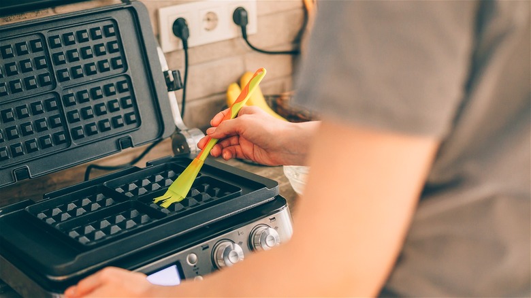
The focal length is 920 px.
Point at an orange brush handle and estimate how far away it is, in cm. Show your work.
Pixel: (235, 108)
Opposite edges: (199, 159), (263, 68)
Size in the image = √((263 − 199)² + (159 − 68)²) = 111 px
Physical size ≈ 13.2 cm
Distance = focal length × physical size / size in the image = 920 × 13.2 / 111 = 109.4 cm
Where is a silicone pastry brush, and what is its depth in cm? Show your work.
Pixel: (199, 159)
Opposite edges: (164, 207), (263, 68)
Size in the image = √((263 − 164)² + (207 − 68)²) = 171 px
Physical size ≈ 19.7 cm
Distance = focal length × physical size / size in the image = 920 × 19.7 / 171 = 106.0 cm
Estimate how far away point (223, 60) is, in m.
1.39
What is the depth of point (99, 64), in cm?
114.9
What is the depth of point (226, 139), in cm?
112.8
